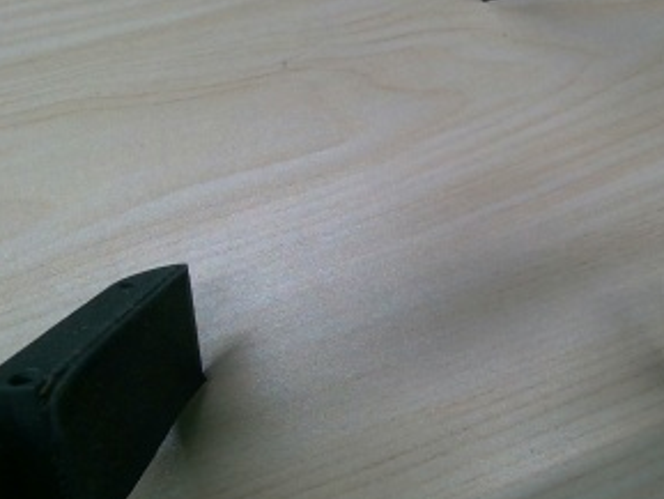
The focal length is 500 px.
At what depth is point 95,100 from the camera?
142mm

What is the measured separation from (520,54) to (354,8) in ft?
0.17

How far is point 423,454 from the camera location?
0.09 meters

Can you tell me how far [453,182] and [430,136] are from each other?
0.58 inches

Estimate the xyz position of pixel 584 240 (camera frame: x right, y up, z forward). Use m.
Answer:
(0.056, 0.002, 0.105)

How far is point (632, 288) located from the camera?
0.10m

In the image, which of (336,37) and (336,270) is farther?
(336,37)

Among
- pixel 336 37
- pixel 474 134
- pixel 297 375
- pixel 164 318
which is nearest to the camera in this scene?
pixel 164 318

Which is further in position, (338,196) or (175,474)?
(338,196)

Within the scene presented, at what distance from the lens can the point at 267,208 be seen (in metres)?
0.12

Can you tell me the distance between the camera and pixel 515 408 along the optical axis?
0.301 ft

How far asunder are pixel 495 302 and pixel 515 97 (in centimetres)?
5.8

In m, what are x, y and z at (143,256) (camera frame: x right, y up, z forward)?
(-0.042, -0.002, 0.118)

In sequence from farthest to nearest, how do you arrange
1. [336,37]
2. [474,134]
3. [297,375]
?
[336,37] > [474,134] > [297,375]

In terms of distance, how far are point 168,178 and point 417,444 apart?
0.278 feet

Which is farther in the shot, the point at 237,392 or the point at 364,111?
the point at 364,111

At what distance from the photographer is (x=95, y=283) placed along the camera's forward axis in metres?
0.12

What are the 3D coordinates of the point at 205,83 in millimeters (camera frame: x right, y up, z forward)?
(-34, 45, 140)

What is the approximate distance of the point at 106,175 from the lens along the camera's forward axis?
13.0 centimetres

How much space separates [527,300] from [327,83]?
3.04 inches

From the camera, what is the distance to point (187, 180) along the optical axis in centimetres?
12.6

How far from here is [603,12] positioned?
136 millimetres

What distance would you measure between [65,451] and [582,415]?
0.08 metres
